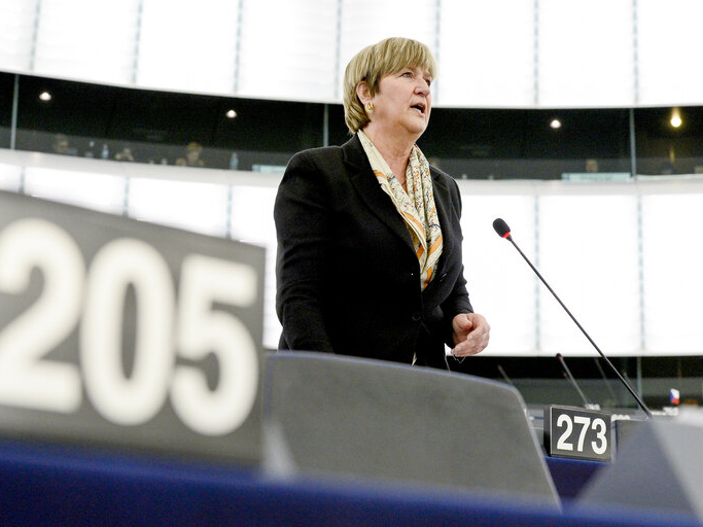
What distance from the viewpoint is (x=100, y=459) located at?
44 centimetres

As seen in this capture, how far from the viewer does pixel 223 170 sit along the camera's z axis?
1151 centimetres

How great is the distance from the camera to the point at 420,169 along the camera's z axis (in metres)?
2.35

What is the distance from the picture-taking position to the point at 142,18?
11422 millimetres

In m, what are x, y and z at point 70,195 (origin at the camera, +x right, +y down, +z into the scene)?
(-2.91, -0.71, 10.63)

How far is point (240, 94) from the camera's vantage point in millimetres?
11477

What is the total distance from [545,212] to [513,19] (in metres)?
2.26

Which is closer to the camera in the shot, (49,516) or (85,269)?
(49,516)

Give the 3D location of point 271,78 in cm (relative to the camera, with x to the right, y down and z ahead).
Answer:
(-91, -209, 1161)

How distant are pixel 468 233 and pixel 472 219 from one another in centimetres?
16

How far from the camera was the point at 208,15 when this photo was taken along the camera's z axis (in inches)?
455

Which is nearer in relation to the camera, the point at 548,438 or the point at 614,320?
the point at 548,438

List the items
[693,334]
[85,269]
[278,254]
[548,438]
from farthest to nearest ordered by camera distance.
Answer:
[693,334] > [548,438] > [278,254] > [85,269]

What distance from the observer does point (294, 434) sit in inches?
40.8

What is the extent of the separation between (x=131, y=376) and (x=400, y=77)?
1.87 metres

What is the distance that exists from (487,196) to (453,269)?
9635 millimetres

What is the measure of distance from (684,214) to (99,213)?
11.7 meters

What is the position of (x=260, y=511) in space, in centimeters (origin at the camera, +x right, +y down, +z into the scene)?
(-4, 10, 43)

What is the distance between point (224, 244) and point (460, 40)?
38.0 feet

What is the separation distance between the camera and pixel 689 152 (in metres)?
11.7

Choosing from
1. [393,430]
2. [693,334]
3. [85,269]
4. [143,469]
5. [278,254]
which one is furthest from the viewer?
[693,334]

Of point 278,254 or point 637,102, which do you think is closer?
point 278,254

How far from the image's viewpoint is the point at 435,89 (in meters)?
11.7
